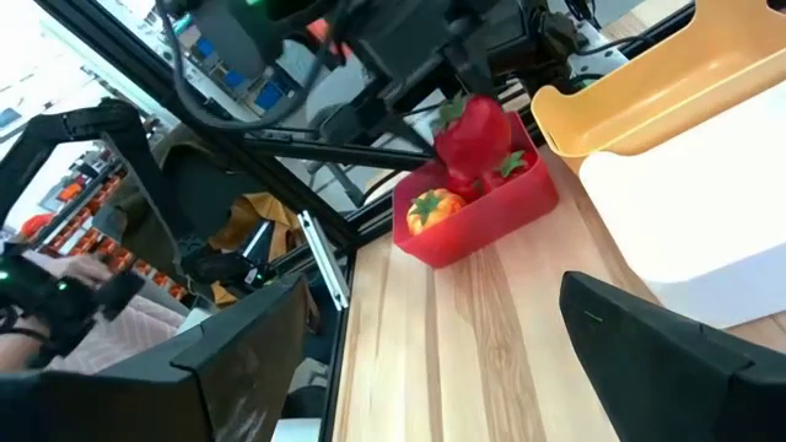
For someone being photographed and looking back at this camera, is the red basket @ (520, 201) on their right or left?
left
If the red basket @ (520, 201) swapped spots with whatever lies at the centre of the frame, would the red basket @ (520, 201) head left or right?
left
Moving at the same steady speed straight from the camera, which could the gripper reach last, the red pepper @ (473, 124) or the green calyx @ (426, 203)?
the green calyx
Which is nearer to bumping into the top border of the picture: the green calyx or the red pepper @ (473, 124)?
the red pepper
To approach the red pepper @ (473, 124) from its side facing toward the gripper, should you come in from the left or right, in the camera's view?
left
